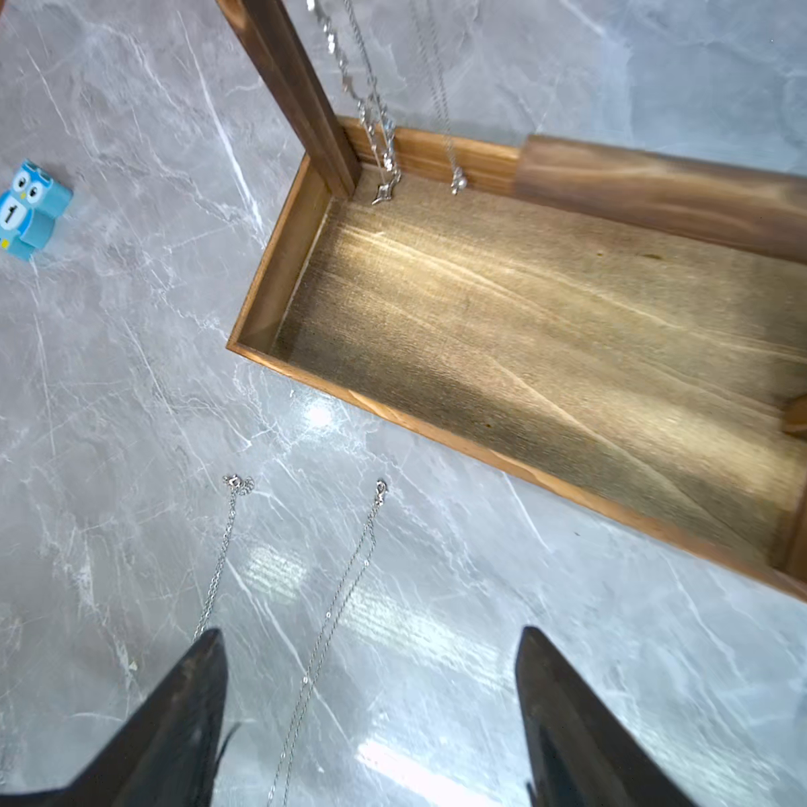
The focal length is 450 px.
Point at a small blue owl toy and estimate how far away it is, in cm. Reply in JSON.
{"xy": [30, 206], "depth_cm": 38.1}
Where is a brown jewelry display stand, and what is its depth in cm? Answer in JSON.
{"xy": [644, 326], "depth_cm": 23.8}
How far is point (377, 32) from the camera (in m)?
0.33
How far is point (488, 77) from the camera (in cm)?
29.6
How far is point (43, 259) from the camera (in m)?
0.39
